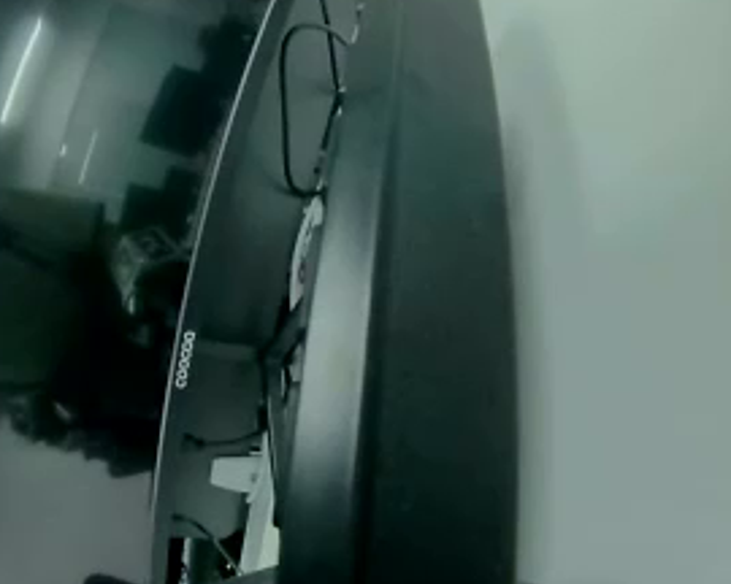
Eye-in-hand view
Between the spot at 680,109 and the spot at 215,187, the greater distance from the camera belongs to the spot at 215,187.
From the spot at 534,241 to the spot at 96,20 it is 12.8 inches.
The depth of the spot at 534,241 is 6.2 inches.
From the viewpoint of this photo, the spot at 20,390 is 9.3 inches away.
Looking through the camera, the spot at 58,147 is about 9.5 inches away.
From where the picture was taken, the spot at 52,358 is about 9.7 inches away.
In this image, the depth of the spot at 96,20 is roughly 9.6 inches.
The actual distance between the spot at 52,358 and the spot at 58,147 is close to 5.7 inches.
